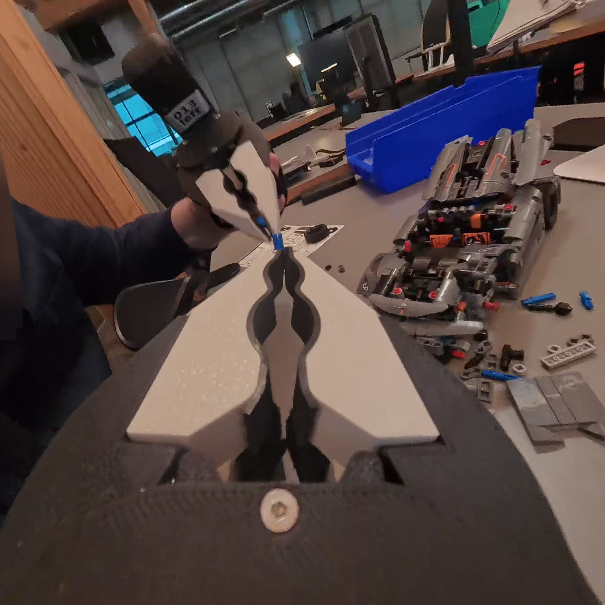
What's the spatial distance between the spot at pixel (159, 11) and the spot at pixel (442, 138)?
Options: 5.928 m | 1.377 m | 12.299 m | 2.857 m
5.928 m
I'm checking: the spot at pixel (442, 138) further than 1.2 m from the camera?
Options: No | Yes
No
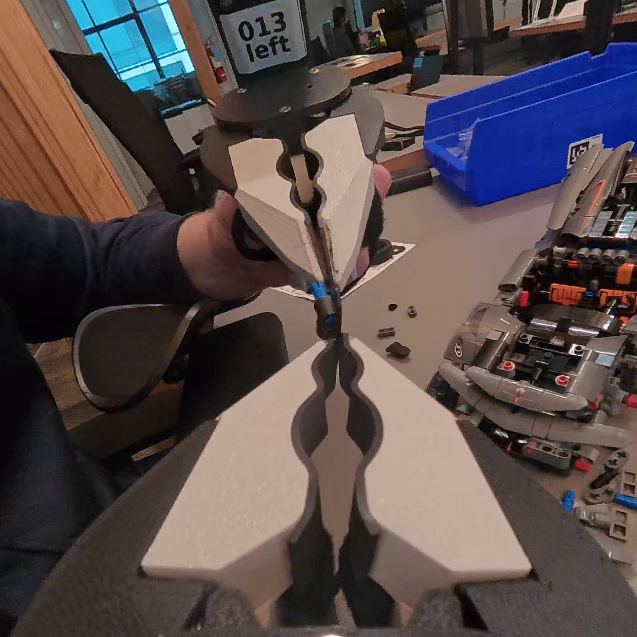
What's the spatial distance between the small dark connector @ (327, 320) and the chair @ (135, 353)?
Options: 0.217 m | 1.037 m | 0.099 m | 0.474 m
0.217 m
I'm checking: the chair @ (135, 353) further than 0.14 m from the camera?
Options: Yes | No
Yes
